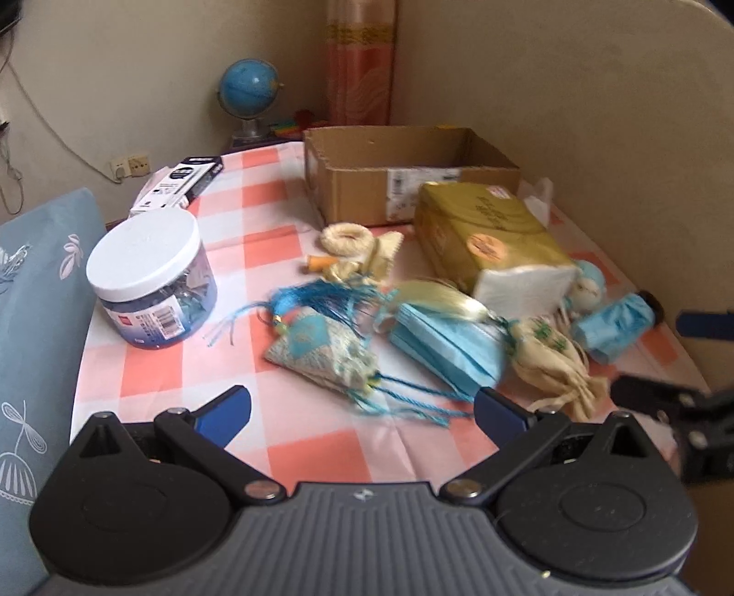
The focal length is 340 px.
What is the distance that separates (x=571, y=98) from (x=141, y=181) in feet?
4.732

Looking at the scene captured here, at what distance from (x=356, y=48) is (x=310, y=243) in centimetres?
72.1

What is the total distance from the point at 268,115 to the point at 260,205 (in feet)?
3.291

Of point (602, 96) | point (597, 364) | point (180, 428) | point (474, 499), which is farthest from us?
point (602, 96)

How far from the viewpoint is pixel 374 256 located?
259 millimetres

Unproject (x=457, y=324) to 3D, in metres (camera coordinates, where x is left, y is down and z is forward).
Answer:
(-0.065, 0.011, 0.231)

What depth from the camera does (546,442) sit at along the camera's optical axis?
0.074 m

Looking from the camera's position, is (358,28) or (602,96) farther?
(358,28)

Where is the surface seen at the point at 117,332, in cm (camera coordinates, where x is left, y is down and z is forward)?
(21.6, 2.0, 24.4)

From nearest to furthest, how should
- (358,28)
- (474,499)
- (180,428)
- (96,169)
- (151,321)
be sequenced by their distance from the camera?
(474,499)
(180,428)
(151,321)
(358,28)
(96,169)

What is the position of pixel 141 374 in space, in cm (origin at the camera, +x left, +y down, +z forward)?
(17.1, 5.1, 22.0)

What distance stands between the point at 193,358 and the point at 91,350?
110 millimetres

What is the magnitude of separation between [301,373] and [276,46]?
1249 millimetres

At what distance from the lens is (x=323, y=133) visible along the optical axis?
383mm

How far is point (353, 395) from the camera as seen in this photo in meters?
0.209

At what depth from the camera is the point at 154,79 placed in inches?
33.42

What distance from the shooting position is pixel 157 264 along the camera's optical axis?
7.93 inches

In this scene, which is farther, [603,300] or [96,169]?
[96,169]

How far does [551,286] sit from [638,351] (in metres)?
0.126

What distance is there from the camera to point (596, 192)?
352mm

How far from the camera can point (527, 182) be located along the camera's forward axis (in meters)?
0.473

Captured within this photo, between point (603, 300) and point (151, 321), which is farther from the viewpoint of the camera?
point (603, 300)

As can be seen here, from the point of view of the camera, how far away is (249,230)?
1.128 ft
